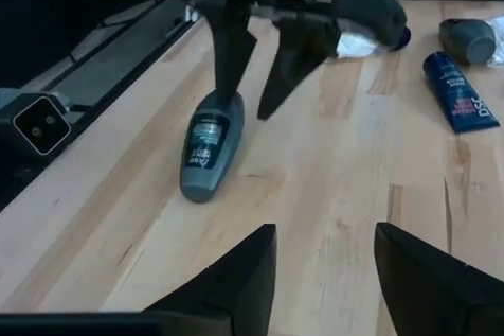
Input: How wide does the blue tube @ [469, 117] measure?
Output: approximately 37 mm
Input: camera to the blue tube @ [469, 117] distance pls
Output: approximately 324 mm
